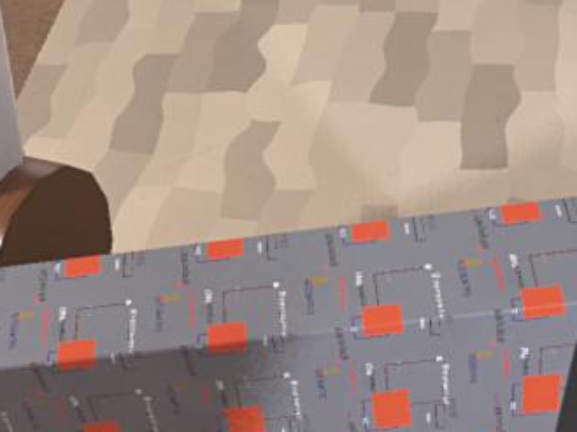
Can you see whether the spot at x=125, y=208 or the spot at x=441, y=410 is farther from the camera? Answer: Farther: the spot at x=125, y=208
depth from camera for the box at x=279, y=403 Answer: Depth: 19.2 inches.
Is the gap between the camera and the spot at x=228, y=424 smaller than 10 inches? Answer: No
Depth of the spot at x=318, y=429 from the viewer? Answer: Maybe 19.7 inches.
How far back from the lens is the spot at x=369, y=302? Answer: It's roughly 18.3 inches from the lens.
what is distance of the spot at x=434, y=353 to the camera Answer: The camera is 18.5 inches from the spot at x=434, y=353.
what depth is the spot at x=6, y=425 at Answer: 19.2 inches or so.
